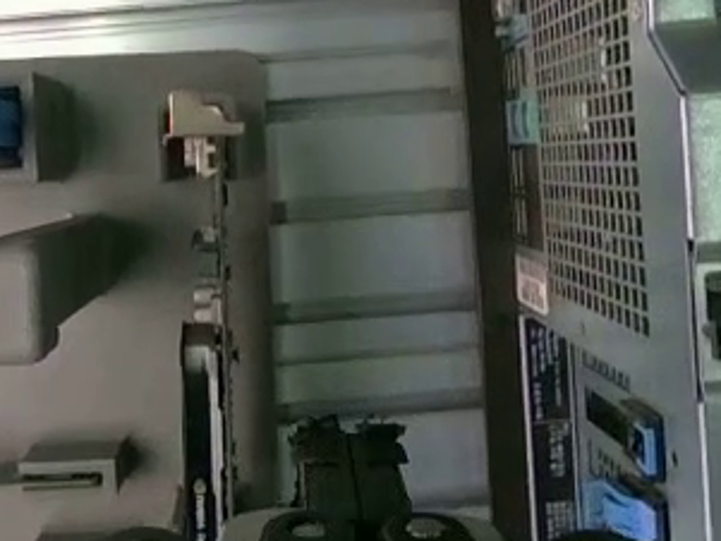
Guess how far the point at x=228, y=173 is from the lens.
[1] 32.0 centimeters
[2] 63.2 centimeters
[1] 32.0 centimeters
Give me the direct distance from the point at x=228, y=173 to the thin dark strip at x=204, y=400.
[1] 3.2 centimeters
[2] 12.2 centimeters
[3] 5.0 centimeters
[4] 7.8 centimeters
[4] 7.8 centimeters
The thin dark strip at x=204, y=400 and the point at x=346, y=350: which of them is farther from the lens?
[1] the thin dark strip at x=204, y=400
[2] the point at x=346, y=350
[2] the point at x=346, y=350
